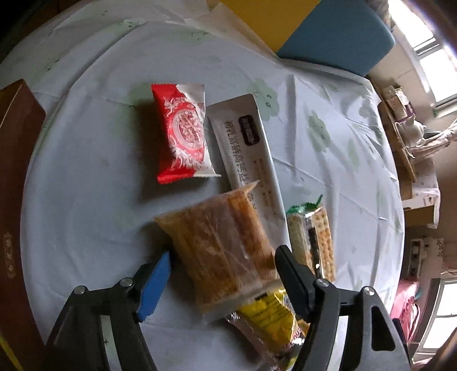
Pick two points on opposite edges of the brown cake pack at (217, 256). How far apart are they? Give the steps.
Real span ≈ 5.7 cm
Opposite edges: (184, 268), (268, 238)
Span in pixels = √((268 - 184)² + (268 - 238)²) = 89 px
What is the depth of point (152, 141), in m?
0.123
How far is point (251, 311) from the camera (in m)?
0.110
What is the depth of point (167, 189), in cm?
12.3
